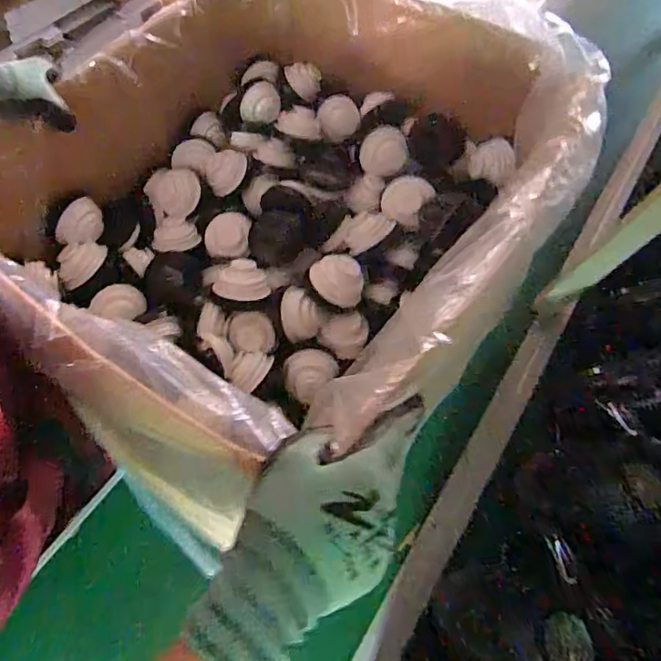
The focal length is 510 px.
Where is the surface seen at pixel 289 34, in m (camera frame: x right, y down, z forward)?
(-0.063, -0.461, 0.716)

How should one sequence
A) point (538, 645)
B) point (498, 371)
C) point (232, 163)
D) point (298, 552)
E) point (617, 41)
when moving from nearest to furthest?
1. point (298, 552)
2. point (538, 645)
3. point (232, 163)
4. point (498, 371)
5. point (617, 41)

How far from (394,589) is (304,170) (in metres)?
0.54

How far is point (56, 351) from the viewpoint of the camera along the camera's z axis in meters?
0.36

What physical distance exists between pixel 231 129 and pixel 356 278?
0.33 meters

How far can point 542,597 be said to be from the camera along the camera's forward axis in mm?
679

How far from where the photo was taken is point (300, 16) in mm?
692

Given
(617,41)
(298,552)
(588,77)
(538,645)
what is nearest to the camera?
(298,552)

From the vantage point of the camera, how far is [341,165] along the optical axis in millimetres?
717

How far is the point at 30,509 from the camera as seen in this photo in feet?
1.55

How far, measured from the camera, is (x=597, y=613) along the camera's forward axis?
2.144 ft

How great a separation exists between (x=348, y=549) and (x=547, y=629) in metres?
0.45

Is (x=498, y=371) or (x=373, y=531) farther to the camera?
(x=498, y=371)

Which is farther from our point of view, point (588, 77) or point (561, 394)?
point (561, 394)

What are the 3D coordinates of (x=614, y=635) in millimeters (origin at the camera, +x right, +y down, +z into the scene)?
(269, 285, 638)

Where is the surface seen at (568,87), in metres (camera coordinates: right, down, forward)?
(0.253, -0.269, 0.557)

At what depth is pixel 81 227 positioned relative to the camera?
61.9 centimetres

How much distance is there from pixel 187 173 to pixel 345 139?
0.24 meters

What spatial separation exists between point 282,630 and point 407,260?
1.533 ft

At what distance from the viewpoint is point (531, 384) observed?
32.30 inches

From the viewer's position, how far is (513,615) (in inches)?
26.60

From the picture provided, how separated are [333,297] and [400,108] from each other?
1.038 ft

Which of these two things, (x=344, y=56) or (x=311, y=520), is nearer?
(x=311, y=520)
